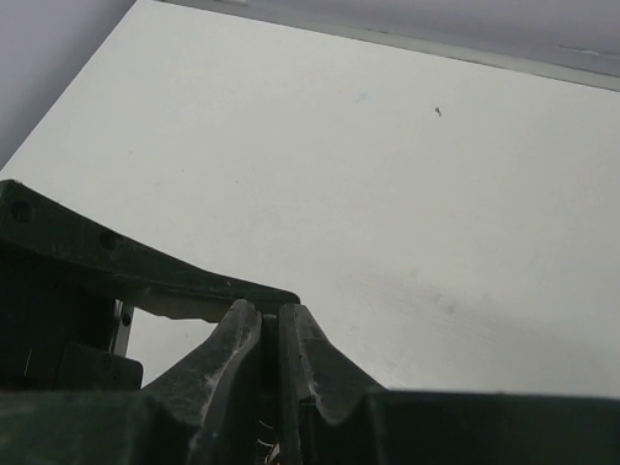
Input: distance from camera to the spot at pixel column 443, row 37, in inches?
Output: About 22.0 in from the camera.
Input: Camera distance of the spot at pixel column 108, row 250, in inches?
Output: It's about 6.8 in away.
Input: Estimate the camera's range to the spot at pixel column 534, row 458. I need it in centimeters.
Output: 3.1 cm from the camera.
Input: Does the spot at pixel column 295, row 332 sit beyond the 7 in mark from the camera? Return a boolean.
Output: False
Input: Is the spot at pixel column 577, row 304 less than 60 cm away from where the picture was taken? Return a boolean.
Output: True
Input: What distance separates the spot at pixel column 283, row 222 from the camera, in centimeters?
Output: 49.9 cm, roughly.
